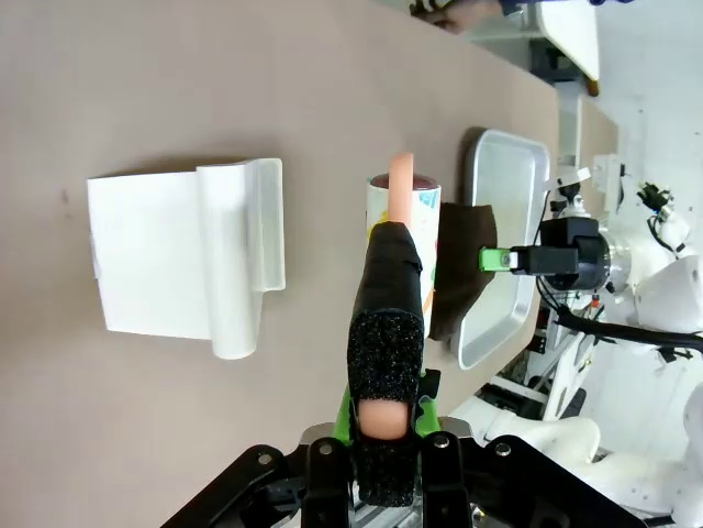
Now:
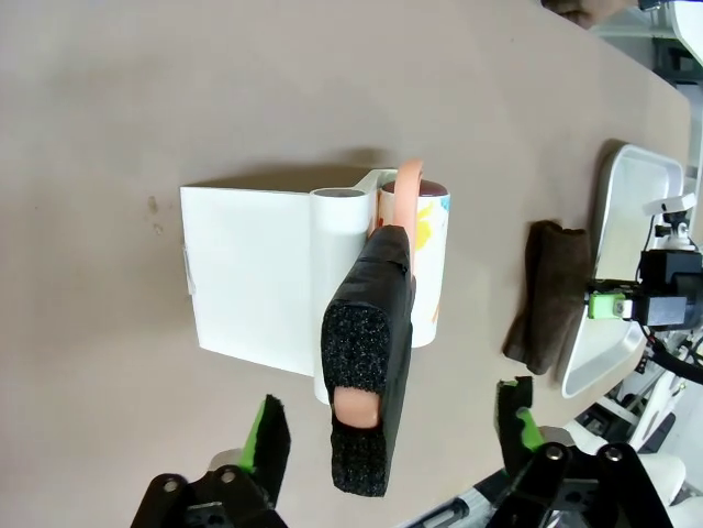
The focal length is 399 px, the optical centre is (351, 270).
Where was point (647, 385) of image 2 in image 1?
[550, 366]
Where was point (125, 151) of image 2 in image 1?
[40, 149]
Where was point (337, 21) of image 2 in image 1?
[219, 33]
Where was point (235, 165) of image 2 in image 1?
[133, 160]
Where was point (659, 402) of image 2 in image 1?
[566, 378]
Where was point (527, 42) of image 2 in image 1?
[388, 44]
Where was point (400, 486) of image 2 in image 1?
hidden
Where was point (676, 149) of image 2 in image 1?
[541, 133]
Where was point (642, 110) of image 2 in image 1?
[504, 100]
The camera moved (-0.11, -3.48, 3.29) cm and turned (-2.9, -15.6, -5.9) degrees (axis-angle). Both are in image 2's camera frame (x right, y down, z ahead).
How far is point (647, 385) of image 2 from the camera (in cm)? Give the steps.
Match in image 1: (550, 366)
Lens distortion: too large to triangulate
Depth ≈ 174.1 cm
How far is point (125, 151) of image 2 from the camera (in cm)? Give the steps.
Match in image 1: (40, 149)
Lens distortion: too large to triangulate
Depth ≈ 18.7 cm
